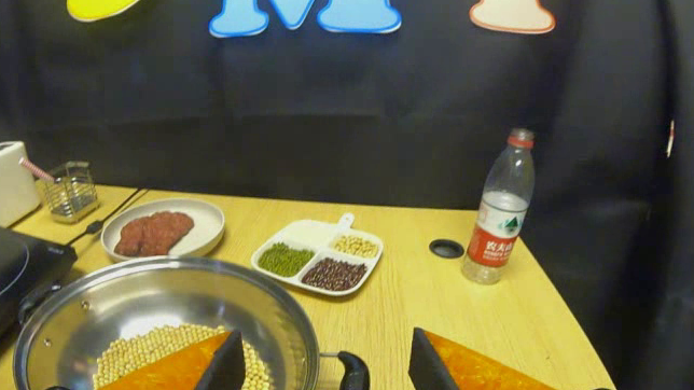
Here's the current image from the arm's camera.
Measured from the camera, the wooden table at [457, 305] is 40.0cm away.
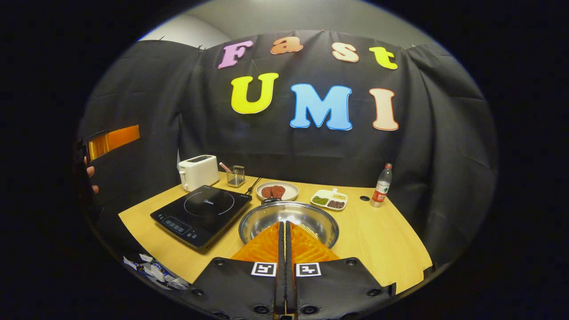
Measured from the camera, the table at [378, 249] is 29.1cm away.
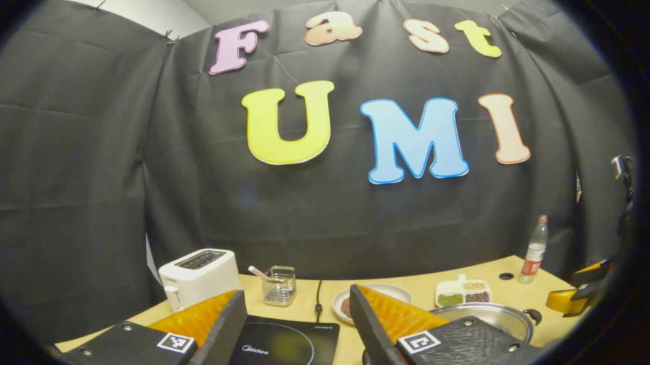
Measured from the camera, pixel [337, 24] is 81.3cm away.
